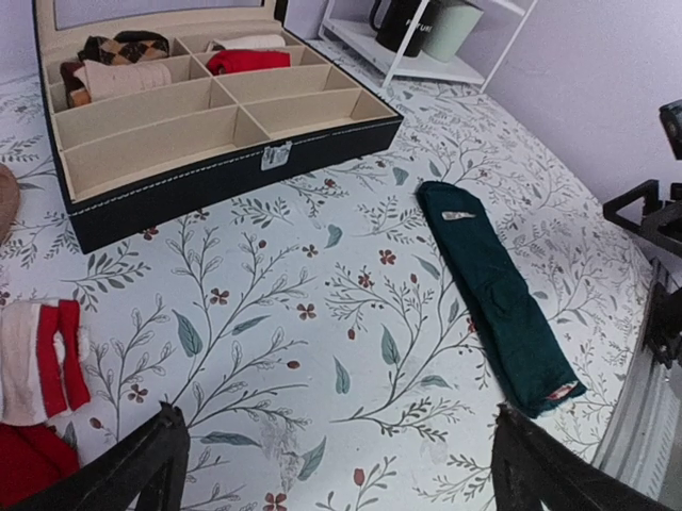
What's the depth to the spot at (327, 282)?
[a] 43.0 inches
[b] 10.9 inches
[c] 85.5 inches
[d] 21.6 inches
b
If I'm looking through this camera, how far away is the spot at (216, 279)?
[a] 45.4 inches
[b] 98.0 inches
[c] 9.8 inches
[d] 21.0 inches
c
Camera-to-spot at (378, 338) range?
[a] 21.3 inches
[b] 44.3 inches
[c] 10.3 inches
c
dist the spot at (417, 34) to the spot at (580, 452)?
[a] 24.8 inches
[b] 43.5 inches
a
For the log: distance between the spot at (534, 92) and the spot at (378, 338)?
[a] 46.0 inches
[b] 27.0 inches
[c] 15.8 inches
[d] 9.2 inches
b
